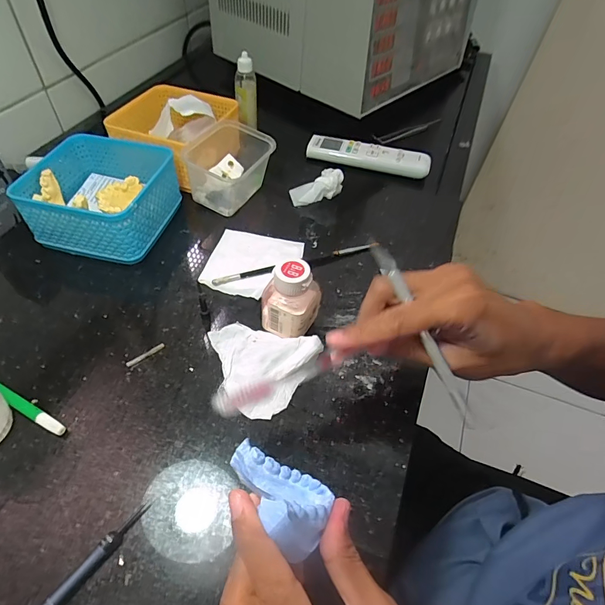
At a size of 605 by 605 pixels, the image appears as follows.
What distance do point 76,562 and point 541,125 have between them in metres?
1.424

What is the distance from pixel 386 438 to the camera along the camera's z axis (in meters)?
0.293

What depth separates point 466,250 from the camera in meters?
1.466

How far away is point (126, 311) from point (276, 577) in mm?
281

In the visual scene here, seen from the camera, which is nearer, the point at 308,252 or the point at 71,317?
the point at 71,317

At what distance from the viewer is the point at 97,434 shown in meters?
0.275

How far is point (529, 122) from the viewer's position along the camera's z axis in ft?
3.838

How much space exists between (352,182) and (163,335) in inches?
14.50

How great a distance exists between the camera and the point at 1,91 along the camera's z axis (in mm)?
540

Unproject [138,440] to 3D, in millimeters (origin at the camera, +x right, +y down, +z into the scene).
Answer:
(-126, 106, 275)

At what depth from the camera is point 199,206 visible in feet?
1.533

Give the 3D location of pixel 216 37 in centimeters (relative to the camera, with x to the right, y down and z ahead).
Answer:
(-16.5, -48.5, 73.1)

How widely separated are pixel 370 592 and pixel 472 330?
0.519ft

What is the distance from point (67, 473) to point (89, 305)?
6.33 inches

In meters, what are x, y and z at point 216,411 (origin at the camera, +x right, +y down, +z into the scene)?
(-0.070, 0.089, 0.294)

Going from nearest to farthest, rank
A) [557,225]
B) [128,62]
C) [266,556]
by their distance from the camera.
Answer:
[266,556] < [128,62] < [557,225]

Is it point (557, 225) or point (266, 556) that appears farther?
point (557, 225)

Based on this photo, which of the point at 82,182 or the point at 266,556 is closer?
the point at 266,556

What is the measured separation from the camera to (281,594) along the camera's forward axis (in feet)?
0.479

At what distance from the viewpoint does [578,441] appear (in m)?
0.798

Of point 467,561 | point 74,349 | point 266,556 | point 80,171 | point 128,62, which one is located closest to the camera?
point 266,556

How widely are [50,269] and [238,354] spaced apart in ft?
0.741

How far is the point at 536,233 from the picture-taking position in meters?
1.459
